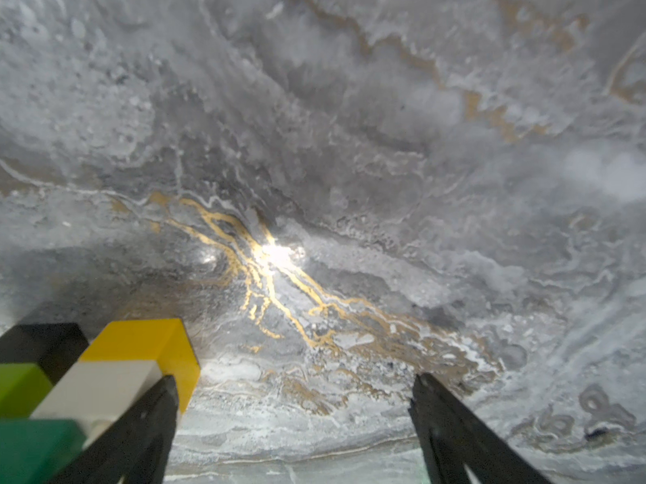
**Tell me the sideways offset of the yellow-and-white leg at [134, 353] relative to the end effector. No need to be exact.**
left 6 cm

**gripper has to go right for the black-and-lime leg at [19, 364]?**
no

